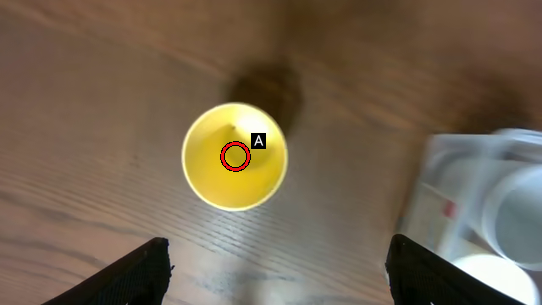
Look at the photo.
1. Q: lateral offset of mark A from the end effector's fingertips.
Left: 3.8 centimetres.
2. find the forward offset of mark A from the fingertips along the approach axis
17.9 centimetres.
